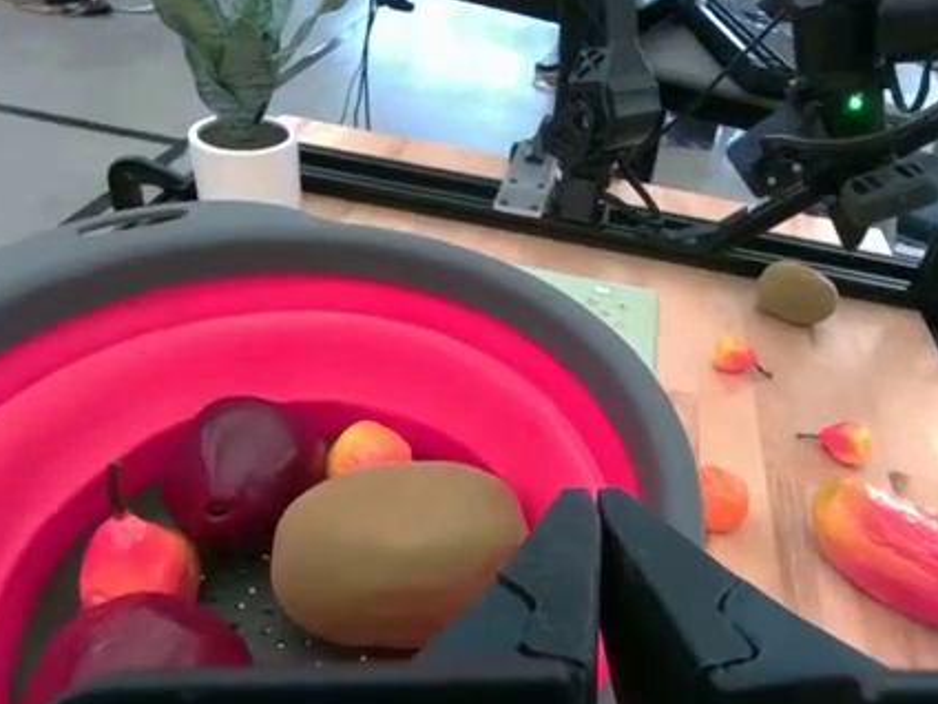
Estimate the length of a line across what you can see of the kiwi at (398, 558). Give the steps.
Actual size ≈ 4.7 cm
Endpoints: (398, 466), (398, 647)
Apparent size = 647 - 466 = 181 px
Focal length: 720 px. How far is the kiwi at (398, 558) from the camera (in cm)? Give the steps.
Depth = focal length · actual size / apparent size = 720 · 4.7 / 181 = 18.7 cm
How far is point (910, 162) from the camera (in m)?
0.486
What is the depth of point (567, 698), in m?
0.037
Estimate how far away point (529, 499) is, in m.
0.218
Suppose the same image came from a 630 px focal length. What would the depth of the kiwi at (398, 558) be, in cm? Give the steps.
Depth = focal length · actual size / apparent size = 630 · 4.7 / 181 = 16.4 cm
